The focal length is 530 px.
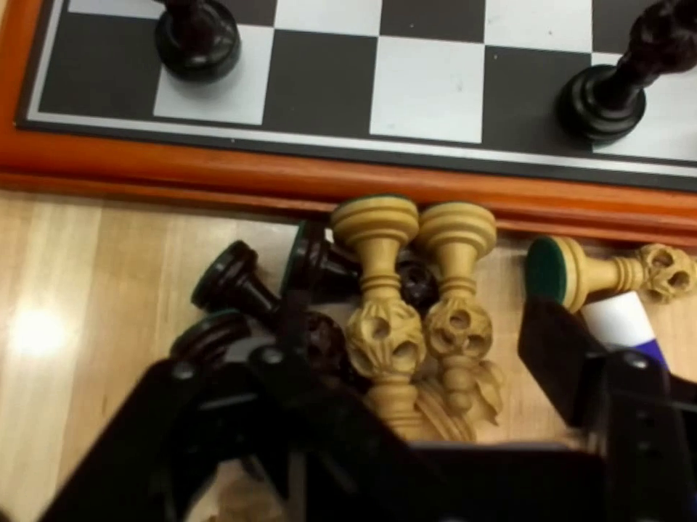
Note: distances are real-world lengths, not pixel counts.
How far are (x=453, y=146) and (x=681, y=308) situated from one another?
0.343 feet

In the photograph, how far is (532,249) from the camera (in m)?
0.194

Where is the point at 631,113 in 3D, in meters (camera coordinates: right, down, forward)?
(0.095, -0.050, 0.185)

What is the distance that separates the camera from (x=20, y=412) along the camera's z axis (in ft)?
0.605

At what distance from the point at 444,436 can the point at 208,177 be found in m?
0.117

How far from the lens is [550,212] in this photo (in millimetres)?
189

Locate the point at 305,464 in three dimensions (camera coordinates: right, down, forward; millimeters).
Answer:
(-8, 37, 97)

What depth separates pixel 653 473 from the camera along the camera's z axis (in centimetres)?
8.1

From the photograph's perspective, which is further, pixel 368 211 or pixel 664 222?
pixel 664 222

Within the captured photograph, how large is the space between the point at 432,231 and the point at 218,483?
11.4cm

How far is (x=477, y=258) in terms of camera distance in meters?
0.182

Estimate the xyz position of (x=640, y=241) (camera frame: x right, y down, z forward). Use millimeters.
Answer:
(103, -7, 194)

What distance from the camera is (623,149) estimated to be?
193 millimetres

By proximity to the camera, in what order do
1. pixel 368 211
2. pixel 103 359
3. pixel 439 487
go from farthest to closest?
pixel 103 359, pixel 368 211, pixel 439 487

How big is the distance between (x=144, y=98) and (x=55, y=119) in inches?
1.28

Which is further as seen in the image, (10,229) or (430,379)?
(10,229)

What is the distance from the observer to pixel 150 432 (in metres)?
0.091

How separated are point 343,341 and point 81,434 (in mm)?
99

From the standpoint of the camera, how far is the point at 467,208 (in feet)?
0.583

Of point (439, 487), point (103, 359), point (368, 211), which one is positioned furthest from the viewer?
point (103, 359)

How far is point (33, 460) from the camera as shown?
181mm

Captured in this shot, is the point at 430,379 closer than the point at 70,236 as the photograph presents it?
Yes
